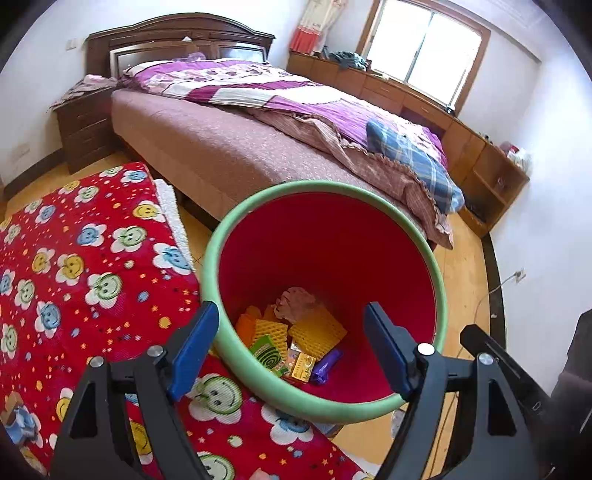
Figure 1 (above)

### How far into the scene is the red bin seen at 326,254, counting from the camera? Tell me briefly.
Roughly 33.0 cm.

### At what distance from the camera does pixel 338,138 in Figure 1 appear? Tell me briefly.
Somewhere near 58.9 cm.

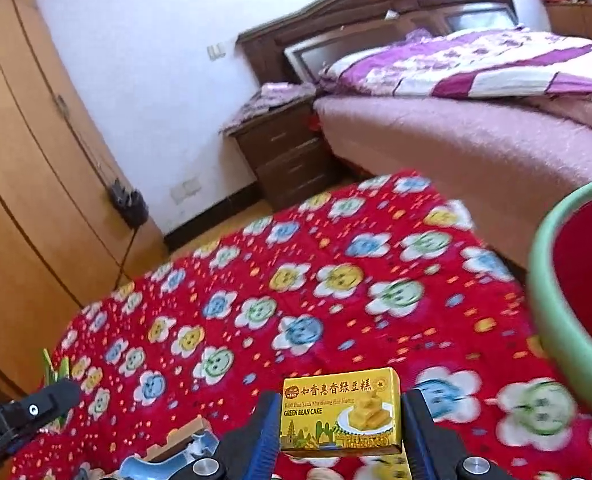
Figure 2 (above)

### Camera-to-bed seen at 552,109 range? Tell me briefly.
I'd estimate 64.6 cm.

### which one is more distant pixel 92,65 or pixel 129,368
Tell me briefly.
That would be pixel 92,65.

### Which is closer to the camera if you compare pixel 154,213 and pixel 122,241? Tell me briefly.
Pixel 122,241 sits closer.

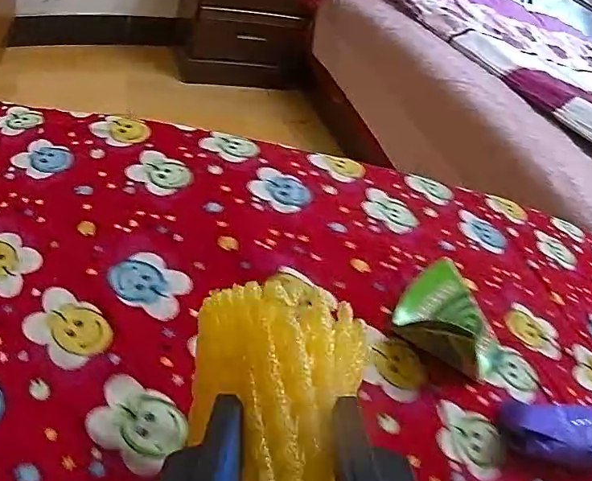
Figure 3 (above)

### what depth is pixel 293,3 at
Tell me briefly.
It's about 152.9 cm away.

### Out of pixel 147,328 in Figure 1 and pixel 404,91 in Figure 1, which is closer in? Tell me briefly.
Pretty sure it's pixel 147,328 in Figure 1.

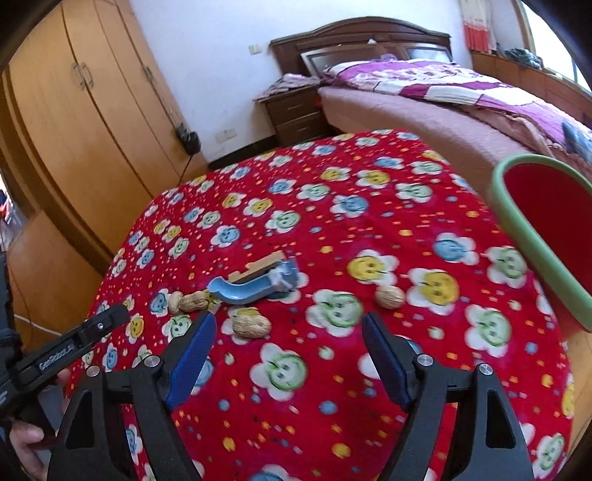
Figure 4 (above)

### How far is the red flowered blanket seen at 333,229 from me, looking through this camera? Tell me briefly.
It's roughly 21.2 cm from the lens.

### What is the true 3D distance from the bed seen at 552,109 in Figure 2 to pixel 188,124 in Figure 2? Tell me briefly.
Somewhere around 173.5 cm.

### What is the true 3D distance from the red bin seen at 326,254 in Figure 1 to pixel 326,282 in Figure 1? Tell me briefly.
Roughly 6.6 cm.

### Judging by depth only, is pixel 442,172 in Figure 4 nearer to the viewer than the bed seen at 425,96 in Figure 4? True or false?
true

